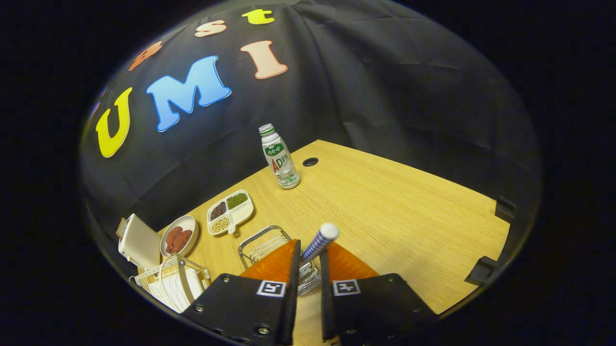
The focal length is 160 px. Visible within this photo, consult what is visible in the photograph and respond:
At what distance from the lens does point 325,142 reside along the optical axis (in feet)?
2.226

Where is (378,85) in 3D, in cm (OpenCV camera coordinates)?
(29.7, -48.5, 54.5)

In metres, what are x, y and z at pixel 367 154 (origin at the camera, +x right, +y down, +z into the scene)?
(0.173, -0.091, 0.473)

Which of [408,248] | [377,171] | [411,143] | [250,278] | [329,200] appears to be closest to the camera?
[250,278]

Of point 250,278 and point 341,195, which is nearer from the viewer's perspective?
point 250,278

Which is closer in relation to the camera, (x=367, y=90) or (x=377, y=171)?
(x=377, y=171)

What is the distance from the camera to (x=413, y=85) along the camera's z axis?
0.400 m

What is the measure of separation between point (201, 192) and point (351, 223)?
2.073ft

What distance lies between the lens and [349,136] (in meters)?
0.821

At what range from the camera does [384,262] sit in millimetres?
173

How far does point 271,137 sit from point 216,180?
43.3 centimetres

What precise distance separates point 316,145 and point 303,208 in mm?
415

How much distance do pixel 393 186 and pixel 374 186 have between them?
0.142 ft

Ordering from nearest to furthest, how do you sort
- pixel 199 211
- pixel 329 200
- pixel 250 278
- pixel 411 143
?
pixel 250 278 < pixel 329 200 < pixel 199 211 < pixel 411 143

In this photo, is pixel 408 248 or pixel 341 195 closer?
pixel 408 248

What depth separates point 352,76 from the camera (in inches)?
23.29

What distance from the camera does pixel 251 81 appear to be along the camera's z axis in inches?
20.61

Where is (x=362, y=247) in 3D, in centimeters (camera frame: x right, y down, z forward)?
(7.5, 11.8, 20.9)

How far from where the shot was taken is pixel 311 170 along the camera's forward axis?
1.553 feet

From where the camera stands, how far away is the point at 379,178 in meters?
0.347

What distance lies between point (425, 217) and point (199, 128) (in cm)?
76.9

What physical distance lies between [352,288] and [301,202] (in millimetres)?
297

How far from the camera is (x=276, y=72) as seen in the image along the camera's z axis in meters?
0.555
